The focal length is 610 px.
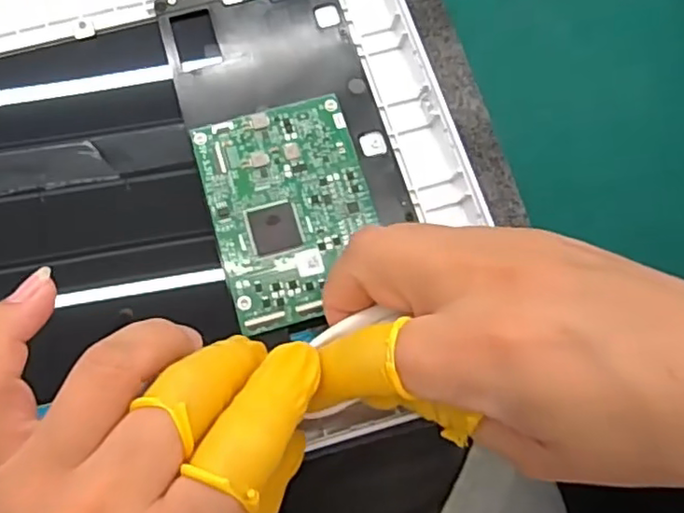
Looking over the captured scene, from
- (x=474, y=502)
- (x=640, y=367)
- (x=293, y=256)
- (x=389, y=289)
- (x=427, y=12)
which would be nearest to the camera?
(x=640, y=367)

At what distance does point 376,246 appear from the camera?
206 mm

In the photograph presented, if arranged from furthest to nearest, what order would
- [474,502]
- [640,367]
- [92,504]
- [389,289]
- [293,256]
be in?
[474,502] → [293,256] → [389,289] → [640,367] → [92,504]

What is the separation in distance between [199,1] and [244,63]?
1.57 inches

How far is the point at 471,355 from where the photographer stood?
0.605 ft

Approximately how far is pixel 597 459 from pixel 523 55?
21.1 cm

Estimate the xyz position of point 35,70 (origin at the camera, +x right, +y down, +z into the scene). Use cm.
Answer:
(-48.1, -29.1, 87.9)

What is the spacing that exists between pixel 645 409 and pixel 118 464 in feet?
0.461

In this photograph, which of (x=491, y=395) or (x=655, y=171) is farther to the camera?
(x=655, y=171)

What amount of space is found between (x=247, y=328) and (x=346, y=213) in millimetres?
65

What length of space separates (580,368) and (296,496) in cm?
38.8

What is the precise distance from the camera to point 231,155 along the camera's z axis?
266 millimetres

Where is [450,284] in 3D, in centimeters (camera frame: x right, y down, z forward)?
(3.2, 0.8, 19.8)

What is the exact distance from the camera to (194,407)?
0.577 ft

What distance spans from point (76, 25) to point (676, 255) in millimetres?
299

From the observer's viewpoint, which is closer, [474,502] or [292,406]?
[292,406]

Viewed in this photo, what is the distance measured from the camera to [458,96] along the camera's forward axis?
0.302 m

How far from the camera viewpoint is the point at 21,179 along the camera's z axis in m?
1.017

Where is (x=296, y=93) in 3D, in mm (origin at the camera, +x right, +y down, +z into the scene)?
(-22, -78, 284)

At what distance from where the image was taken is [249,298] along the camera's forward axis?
25.7 centimetres

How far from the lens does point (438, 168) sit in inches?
11.39

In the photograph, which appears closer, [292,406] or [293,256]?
[292,406]

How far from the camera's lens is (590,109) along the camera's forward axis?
324 mm
